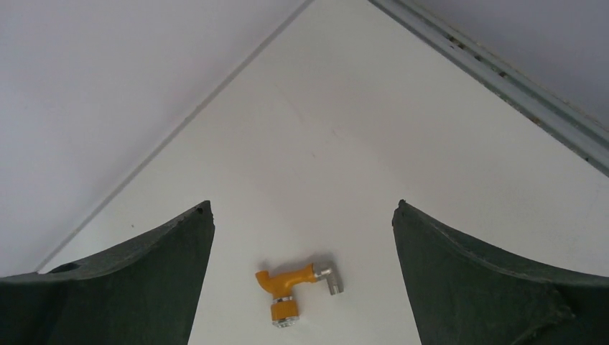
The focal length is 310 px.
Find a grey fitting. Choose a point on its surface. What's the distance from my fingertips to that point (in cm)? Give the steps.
Where the fingertips would meet: at (303, 207), depth ≈ 14.9 cm
Grey fitting: at (324, 269), depth ≈ 43.8 cm
Ahead = object depth - fingertip depth = 43.8 - 14.9 = 28.9 cm
Right of the fingertips ≈ 2.6 cm
Down from the fingertips ≈ 11.9 cm
Total distance = √(ahead² + right² + down²) = √(28.9² + 2.6² + 11.9²) = 31.4 cm
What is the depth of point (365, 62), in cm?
51.4
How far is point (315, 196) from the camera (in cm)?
48.3
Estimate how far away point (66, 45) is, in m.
0.463
